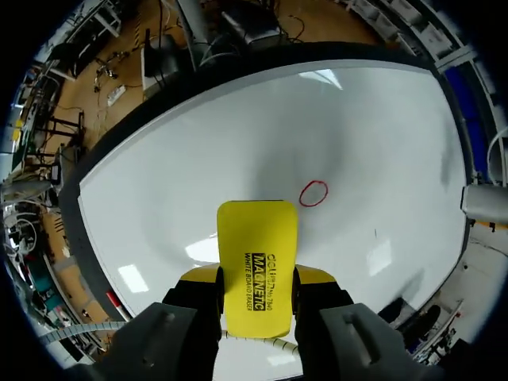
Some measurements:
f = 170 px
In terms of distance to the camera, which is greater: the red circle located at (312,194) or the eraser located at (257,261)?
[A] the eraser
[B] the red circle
B
